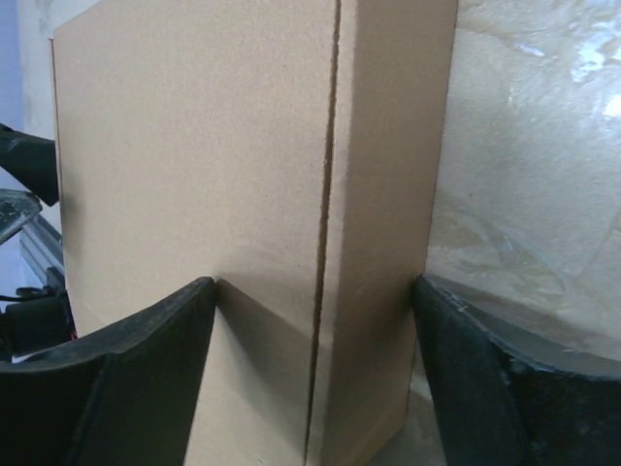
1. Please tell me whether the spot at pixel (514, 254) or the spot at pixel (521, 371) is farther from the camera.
the spot at pixel (514, 254)
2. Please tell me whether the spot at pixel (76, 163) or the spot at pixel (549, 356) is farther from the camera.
the spot at pixel (76, 163)
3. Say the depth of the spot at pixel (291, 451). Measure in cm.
~12.4 centimeters
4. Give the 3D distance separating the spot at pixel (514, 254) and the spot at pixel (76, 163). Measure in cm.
~25.6 centimeters
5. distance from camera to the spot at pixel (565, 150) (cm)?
~11.8 centimeters
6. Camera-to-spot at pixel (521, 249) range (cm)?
~12.9 centimeters
